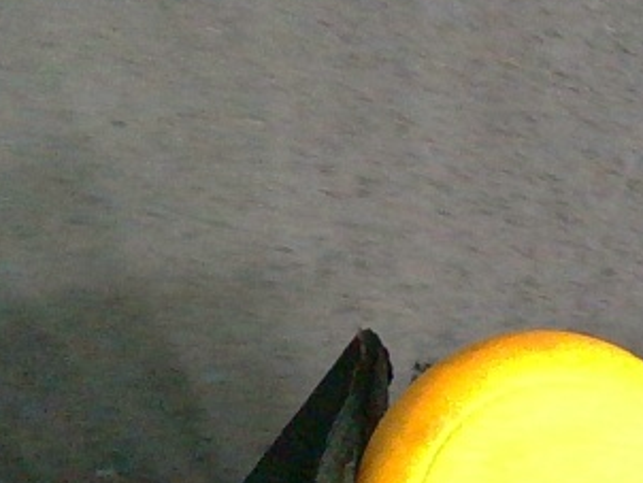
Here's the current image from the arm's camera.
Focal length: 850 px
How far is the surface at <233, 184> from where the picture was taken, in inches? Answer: I'd estimate 11.2 in.
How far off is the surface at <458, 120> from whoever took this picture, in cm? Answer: Close to 29.5 cm.
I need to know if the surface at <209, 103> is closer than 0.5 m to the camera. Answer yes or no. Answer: yes
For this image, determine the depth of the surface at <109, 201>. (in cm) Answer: Depth: 28.4 cm.
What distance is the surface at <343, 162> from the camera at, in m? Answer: It's about 0.286 m away.
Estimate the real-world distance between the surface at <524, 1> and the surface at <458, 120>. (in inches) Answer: Close to 2.7 in.
